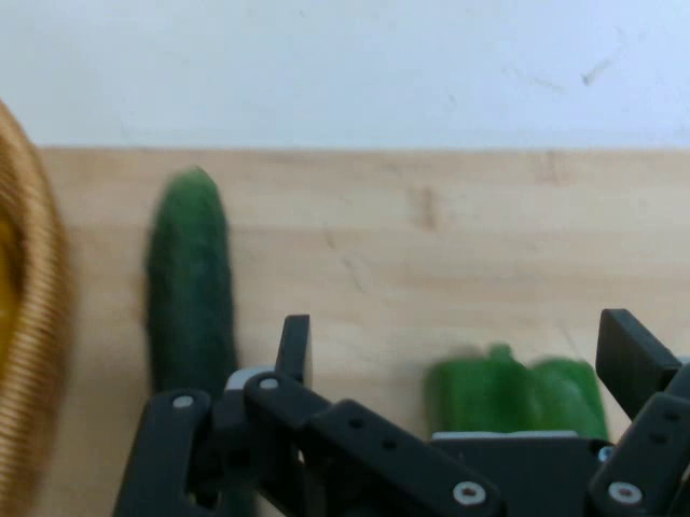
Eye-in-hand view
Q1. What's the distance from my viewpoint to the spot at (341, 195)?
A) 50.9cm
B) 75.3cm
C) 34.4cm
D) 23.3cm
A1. C)

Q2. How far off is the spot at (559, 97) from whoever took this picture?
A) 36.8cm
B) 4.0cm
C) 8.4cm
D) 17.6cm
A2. A)

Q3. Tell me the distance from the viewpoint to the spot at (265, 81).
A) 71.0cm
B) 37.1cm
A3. B)

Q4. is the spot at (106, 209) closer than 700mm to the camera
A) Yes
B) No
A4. A)

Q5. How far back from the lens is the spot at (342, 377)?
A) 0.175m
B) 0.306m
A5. B)

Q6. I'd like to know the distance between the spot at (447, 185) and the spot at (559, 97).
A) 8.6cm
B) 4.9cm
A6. A)

